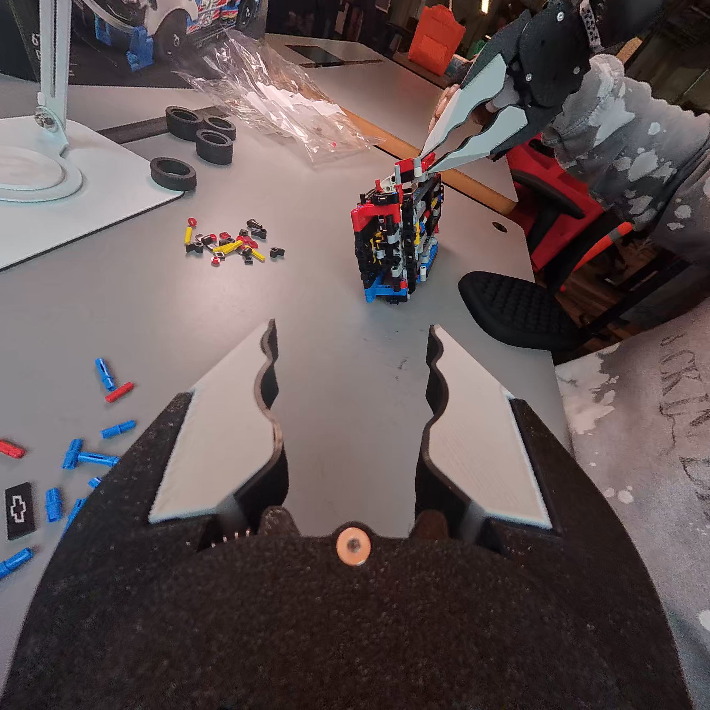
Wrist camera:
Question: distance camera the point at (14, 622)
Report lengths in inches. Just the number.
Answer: 4.8

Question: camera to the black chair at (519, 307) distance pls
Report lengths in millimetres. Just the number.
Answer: 396

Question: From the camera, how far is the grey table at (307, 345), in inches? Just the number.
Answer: 10.3

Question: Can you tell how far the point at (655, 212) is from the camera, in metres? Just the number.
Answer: 0.388

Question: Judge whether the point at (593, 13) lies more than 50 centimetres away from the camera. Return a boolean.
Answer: False

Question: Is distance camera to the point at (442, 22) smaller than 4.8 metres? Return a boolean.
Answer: True

